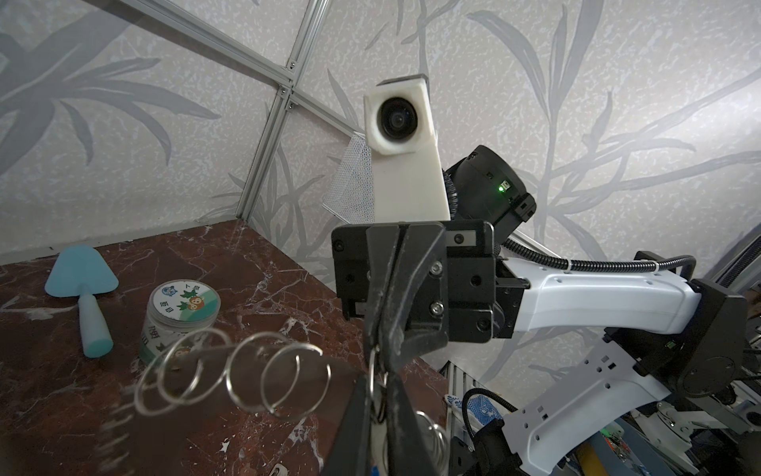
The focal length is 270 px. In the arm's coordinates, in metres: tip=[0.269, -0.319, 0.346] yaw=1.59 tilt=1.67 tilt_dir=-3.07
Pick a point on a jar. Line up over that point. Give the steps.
Jar: pixel (183, 303)
Where the gripper would land: (376, 391)
Gap right in the image ~ -0.175 m
Gap up in the image ~ 0.250 m
Image right, in the arm's axes = (cos(yaw), sin(yaw)) = (cos(1.59), sin(1.59)) = (-0.019, 1.000)
Image up, in the arm's axes = (-sin(yaw), cos(yaw)) = (-1.000, -0.019)
Move = gap right * image right + gap up * image up = -0.175 * (-0.019, 1.000) + 0.250 * (-1.000, -0.019) = (-0.247, -0.180) m
New position = tip + move = (0.269, -0.319) + (-0.247, -0.180) = (0.022, -0.499) m
Length of the move = sqrt((-0.247)**2 + (-0.180)**2) = 0.306 m
Lined up already (within 0.02 m)? 0.306 >= 0.02, so no
